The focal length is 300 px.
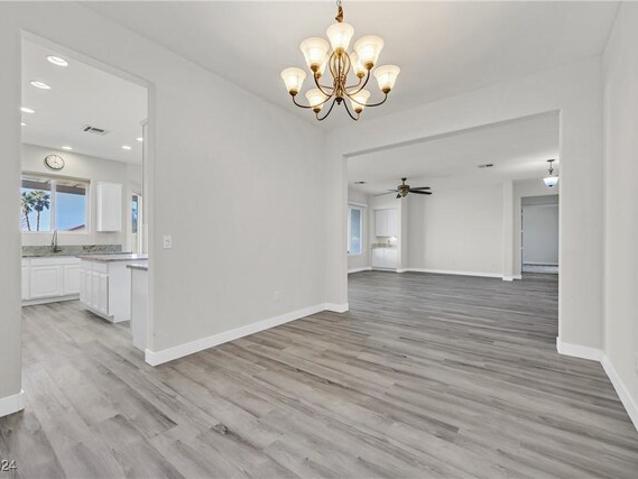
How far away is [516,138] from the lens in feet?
17.5

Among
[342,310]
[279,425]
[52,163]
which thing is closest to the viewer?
[279,425]

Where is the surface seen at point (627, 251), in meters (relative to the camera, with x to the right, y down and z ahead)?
(2.14, 0.09, 2.15)

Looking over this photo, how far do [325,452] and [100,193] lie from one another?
266 inches

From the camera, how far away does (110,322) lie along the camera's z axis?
407 cm

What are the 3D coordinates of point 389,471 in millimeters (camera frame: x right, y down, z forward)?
(353, 1165, 1522)

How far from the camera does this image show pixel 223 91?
130 inches

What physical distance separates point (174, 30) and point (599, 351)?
15.9 feet

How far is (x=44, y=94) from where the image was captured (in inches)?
140

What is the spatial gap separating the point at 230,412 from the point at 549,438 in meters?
1.95

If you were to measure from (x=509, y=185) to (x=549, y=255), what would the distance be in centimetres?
713

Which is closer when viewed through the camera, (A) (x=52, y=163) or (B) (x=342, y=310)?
(B) (x=342, y=310)

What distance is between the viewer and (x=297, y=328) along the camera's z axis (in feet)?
12.8

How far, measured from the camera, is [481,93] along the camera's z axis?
3523 millimetres

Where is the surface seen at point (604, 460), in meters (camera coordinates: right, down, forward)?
(1.49, 1.15, 1.61)

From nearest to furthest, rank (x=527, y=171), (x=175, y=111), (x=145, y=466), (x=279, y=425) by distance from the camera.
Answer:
(x=145, y=466)
(x=279, y=425)
(x=175, y=111)
(x=527, y=171)

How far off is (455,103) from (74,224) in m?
7.14

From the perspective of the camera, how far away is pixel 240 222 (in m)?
3.51

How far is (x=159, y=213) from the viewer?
273 cm

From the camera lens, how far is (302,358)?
292 centimetres

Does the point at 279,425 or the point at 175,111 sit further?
the point at 175,111

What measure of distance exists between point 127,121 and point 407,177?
22.4ft

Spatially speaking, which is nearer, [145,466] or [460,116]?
[145,466]
